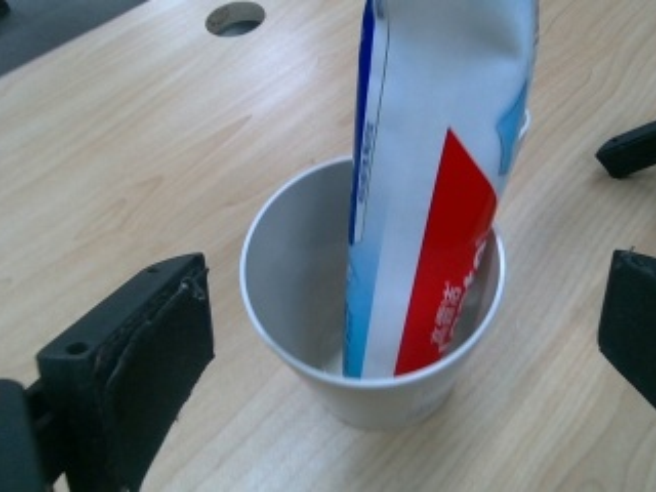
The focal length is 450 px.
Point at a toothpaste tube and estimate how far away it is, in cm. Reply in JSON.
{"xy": [447, 48], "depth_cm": 9.4}
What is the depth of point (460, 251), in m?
0.122
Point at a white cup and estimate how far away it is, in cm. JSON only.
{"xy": [294, 255], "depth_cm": 15.8}
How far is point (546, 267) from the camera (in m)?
0.231
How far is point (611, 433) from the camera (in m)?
0.188
